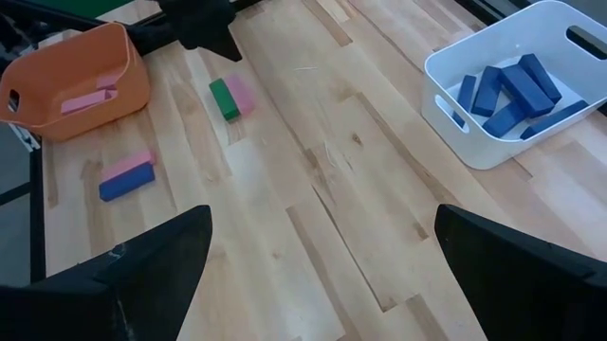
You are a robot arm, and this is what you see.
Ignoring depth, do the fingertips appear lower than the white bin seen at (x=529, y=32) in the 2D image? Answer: Yes.
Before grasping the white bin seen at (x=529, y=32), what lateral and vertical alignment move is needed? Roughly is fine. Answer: 28 centimetres to the right, 8 centimetres up.
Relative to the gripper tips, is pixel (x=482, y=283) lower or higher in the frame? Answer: Lower.
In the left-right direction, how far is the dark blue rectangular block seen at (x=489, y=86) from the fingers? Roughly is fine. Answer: 23 centimetres to the right.
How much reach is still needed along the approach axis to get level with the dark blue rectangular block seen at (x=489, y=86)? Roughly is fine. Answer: 32 centimetres.
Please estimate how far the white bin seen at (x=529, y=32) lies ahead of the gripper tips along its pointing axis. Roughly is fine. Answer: 33 centimetres.
